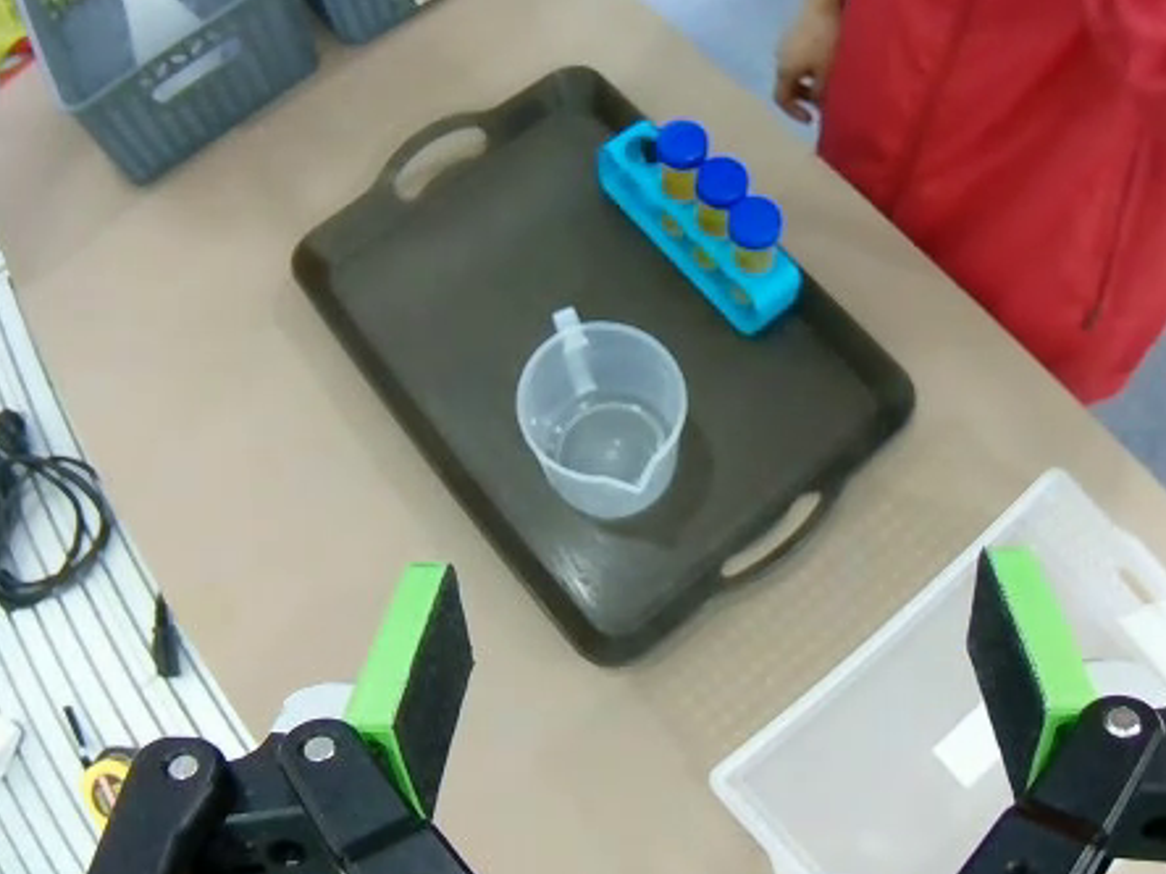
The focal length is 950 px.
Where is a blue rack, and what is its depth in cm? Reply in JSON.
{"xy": [747, 300], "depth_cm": 63.7}
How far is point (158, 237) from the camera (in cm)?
69.8
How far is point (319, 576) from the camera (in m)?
0.590
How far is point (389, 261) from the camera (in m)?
0.691
